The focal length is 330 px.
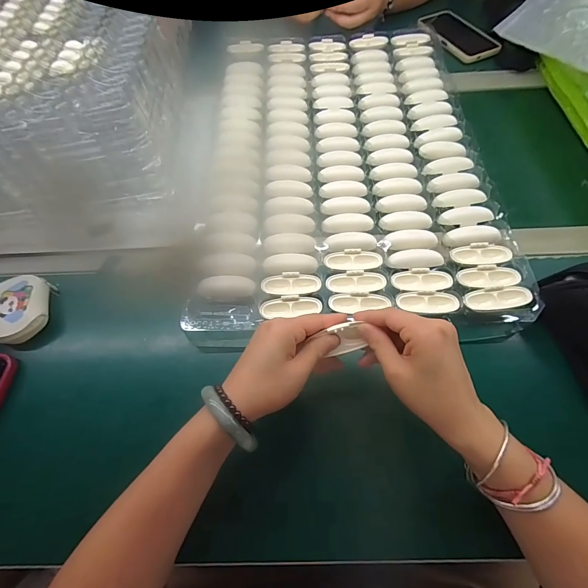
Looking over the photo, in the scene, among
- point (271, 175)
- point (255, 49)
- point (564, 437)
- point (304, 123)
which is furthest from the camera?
point (255, 49)

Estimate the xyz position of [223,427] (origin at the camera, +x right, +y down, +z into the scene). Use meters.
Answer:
(-0.053, 0.100, 0.247)

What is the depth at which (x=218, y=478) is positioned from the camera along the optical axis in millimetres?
285

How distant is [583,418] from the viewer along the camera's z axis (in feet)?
1.094

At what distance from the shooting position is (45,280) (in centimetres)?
39.8

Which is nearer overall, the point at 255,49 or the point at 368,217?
the point at 368,217

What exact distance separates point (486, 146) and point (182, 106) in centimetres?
54.7

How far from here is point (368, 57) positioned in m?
0.583

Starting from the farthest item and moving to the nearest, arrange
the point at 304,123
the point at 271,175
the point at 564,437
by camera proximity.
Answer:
1. the point at 304,123
2. the point at 271,175
3. the point at 564,437

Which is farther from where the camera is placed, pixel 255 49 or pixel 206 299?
pixel 255 49

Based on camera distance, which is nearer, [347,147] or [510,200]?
[347,147]

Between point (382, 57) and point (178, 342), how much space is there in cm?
58.9

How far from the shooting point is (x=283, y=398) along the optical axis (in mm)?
269

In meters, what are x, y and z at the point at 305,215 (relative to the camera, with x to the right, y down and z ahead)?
(0.015, -0.104, 0.436)

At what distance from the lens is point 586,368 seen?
33.6cm

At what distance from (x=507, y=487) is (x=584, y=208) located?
0.483m

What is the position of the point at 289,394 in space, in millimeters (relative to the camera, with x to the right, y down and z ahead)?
(-4, 83, 272)

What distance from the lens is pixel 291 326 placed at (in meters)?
0.277

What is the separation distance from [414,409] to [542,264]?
11.30 inches

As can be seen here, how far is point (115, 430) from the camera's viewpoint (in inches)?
14.88

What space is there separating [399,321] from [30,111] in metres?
0.458

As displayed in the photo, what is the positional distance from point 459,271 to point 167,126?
15.45 inches

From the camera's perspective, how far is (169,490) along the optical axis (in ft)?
0.820
